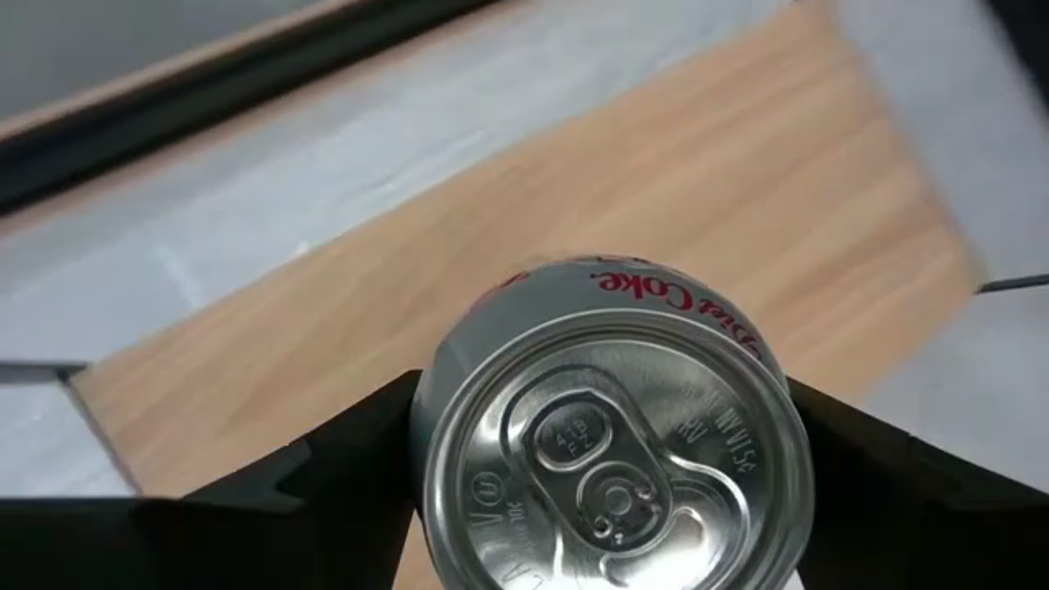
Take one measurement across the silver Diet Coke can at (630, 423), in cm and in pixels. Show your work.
Physical size ≈ 5.7 cm
Endpoints: (410, 423), (802, 423)
Apparent size = 802 − 410 = 392 px
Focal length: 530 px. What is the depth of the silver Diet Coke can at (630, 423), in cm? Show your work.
Distance from the camera = focal length × physical size ÷ apparent size = 530 × 5.7 ÷ 392 = 7.7 cm
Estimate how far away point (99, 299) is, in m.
0.219
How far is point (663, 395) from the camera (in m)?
0.076
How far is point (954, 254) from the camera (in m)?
0.290
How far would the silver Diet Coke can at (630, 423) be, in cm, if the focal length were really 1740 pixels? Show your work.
Distance from the camera = focal length × physical size ÷ apparent size = 1740 × 5.7 ÷ 392 = 25.3 cm
